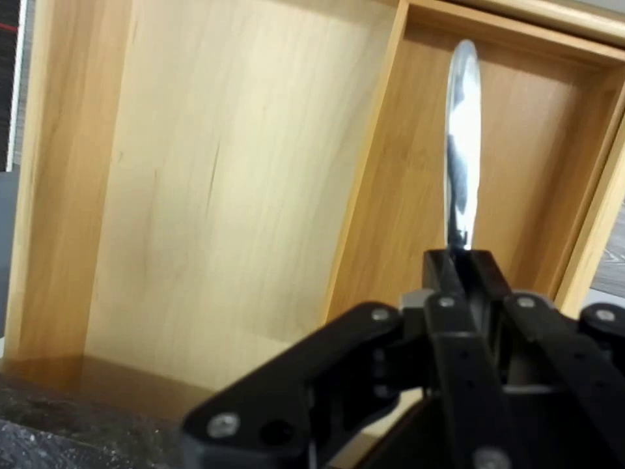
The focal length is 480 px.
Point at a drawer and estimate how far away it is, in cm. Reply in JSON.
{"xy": [230, 206], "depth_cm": 39.2}
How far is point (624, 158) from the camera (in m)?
0.29
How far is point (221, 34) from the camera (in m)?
0.36
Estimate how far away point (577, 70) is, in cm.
34.0
